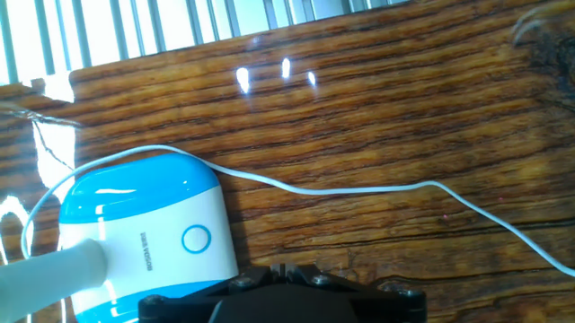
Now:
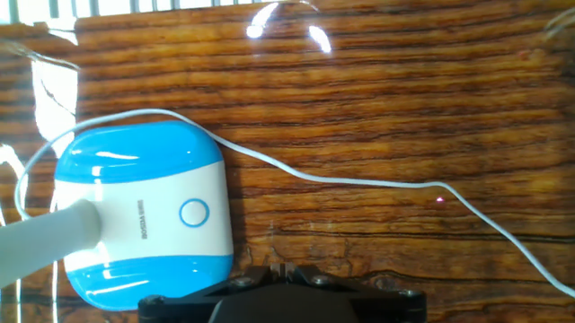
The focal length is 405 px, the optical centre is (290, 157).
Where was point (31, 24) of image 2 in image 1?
[29, 83]
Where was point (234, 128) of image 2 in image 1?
[227, 154]
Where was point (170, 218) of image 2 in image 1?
[173, 247]
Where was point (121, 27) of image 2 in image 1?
[113, 74]
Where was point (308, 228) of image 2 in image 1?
[310, 243]
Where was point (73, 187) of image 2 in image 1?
[77, 229]
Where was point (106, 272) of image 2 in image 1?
[113, 309]
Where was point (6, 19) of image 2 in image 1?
[5, 80]
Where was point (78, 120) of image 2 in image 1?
[78, 165]
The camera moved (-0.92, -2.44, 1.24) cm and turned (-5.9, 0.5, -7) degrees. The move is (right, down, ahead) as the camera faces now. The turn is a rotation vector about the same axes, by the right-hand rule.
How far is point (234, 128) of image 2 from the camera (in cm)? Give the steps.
In image 1: (227, 154)
Lens distortion: small
Without the rotation = (227, 154) rotated by (5.9, -0.5, 7) degrees = (226, 104)
Parallax in y = 104 - 128 = -24 px
Pixels from centre = 104 - 157 = -53 px
Depth = (focal length * move down - pixels from centre * move ahead) / parallax = (405 * (-2.44) - (-53) * 1.24) / (-24) = (-988.2 - (-65.72)) / (-24) = -922.48 / (-24) = 38.4 cm
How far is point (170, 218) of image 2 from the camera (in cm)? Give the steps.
In image 1: (173, 247)
Lens distortion: small
Without the rotation = (173, 247) rotated by (5.9, -0.5, 7) degrees = (164, 190)
Parallax in y = 190 - 218 = -28 px
Pixels from centre = 190 - 157 = 33 px
Depth = (focal length * move down - pixels from centre * move ahead) / parallax = (405 * (-2.44) - 33 * 1.24) / (-28) = (-988.2 - 40.92) / (-28) = -1029.12 / (-28) = 36.8 cm
